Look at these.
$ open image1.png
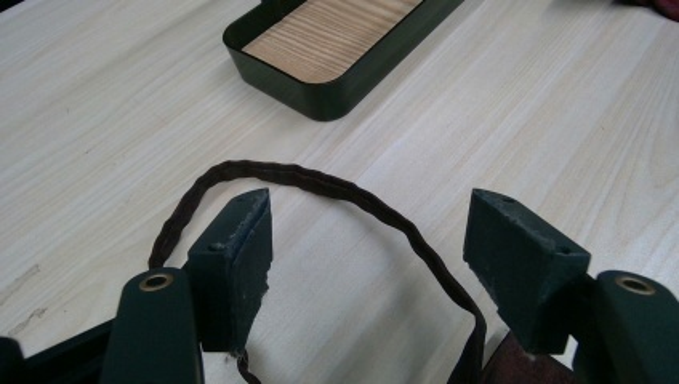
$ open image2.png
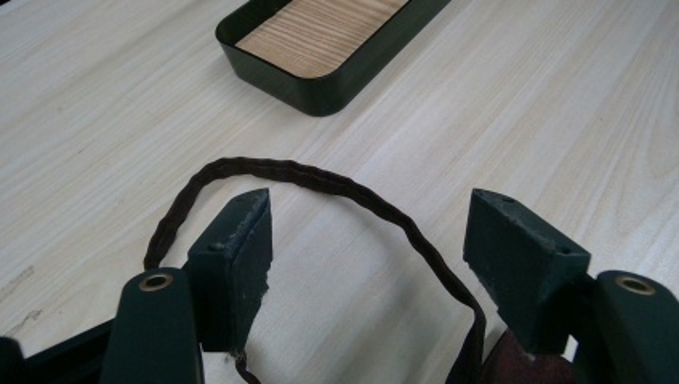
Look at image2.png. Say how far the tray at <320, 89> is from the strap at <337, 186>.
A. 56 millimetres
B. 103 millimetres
A
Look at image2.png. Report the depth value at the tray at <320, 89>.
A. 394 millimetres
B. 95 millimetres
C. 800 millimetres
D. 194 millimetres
D
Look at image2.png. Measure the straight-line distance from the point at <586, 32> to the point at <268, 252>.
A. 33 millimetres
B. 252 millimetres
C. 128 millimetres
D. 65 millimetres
B
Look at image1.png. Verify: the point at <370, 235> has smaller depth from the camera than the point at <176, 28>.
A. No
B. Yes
B
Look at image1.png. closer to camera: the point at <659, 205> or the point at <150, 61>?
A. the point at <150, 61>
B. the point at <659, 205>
B
